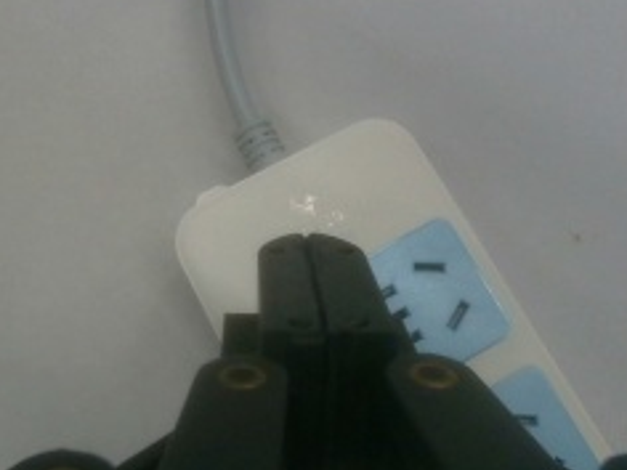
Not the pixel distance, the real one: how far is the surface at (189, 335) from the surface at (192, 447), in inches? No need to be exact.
4
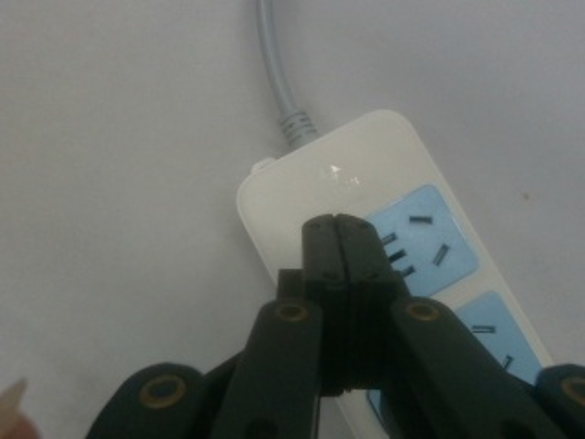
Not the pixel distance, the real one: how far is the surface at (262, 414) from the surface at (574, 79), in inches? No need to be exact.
8
